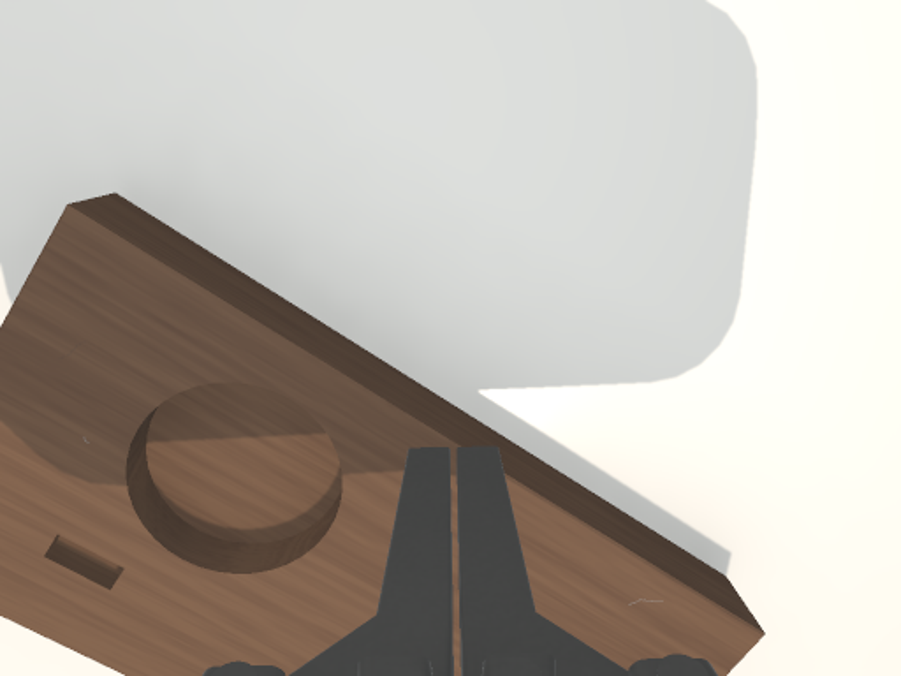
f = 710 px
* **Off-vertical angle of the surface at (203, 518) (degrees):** 89
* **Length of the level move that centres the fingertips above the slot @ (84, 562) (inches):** 3
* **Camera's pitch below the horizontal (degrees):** 73
